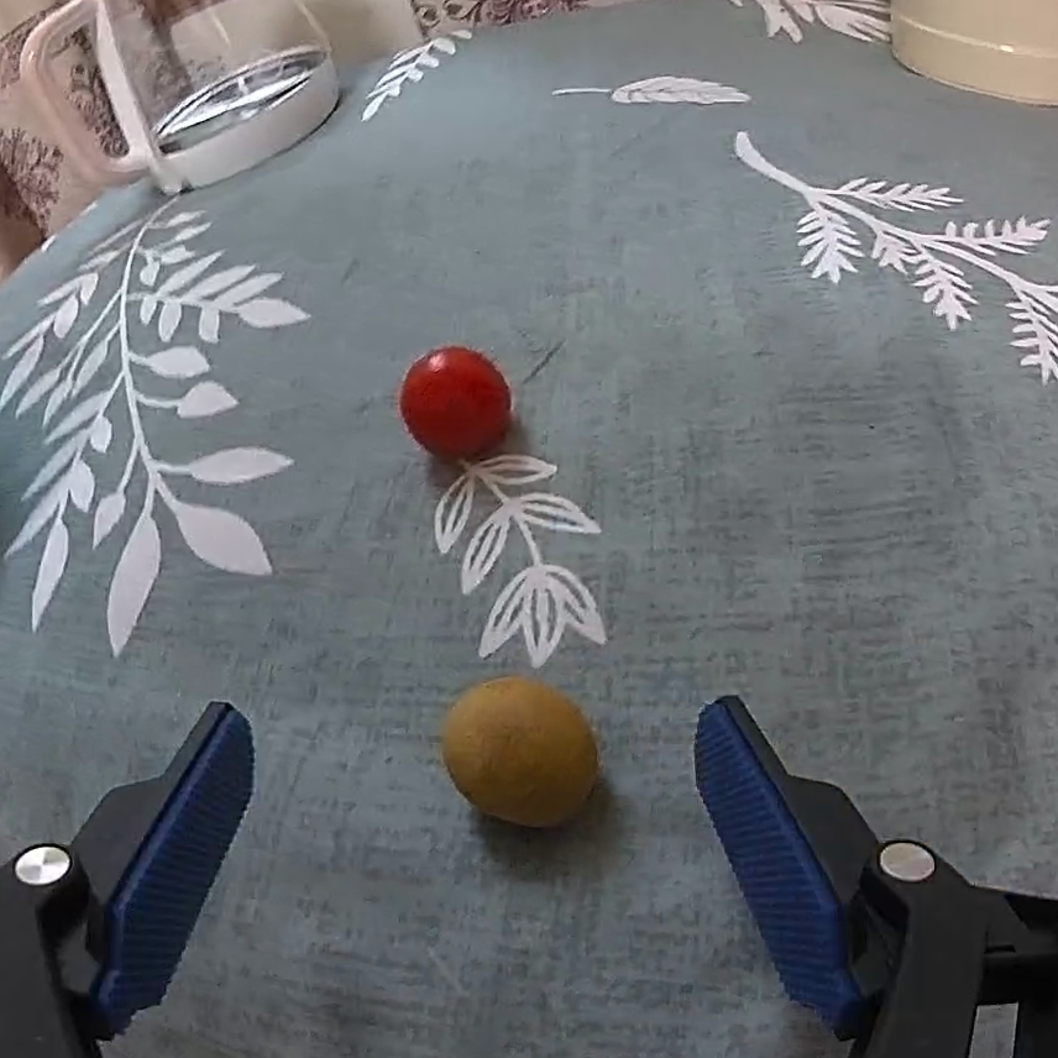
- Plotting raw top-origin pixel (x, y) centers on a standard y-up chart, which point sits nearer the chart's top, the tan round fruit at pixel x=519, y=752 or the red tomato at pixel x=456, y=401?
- the tan round fruit
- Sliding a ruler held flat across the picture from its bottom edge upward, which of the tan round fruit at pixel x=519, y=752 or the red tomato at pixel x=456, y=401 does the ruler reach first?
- the tan round fruit
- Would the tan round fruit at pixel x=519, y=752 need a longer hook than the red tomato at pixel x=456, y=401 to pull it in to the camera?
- no
